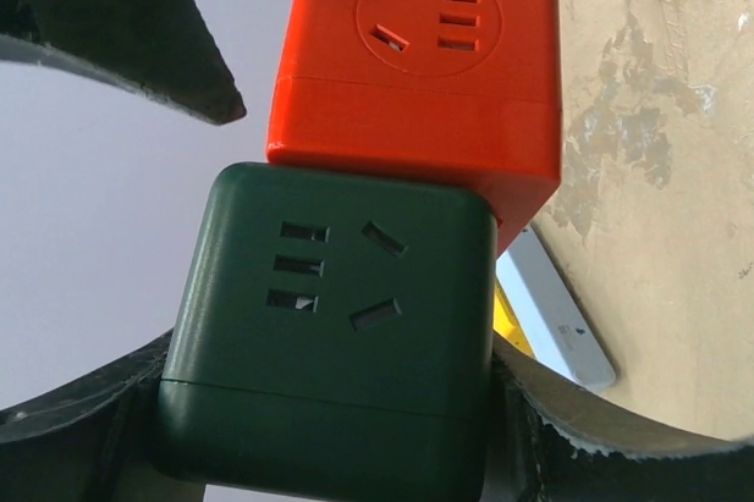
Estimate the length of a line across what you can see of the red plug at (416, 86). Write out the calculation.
Real size ≈ 5.5 cm
Edges: (279, 71), (559, 103)
Size in the image = √((559 - 279)² + (103 - 71)²) = 282 px
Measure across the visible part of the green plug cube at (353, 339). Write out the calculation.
Real size ≈ 5.2 cm
Edges: (179, 318), (490, 356)
Size in the image = √((490 - 179)² + (356 - 318)²) = 313 px
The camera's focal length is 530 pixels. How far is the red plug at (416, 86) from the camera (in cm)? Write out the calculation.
Distance = focal length × real size / size in the image = 530 × 5.5 / 282 = 10.3 cm
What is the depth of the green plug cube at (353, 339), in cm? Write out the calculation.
Distance = focal length × real size / size in the image = 530 × 5.2 / 313 = 8.8 cm
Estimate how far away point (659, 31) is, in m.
0.365
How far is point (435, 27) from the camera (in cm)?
10.6
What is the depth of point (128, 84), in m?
0.175
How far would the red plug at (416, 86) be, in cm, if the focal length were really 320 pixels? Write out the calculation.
Distance = focal length × real size / size in the image = 320 × 5.5 / 282 = 6.2 cm
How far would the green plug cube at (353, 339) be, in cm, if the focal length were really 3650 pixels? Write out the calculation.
Distance = focal length × real size / size in the image = 3650 × 5.2 / 313 = 60.6 cm
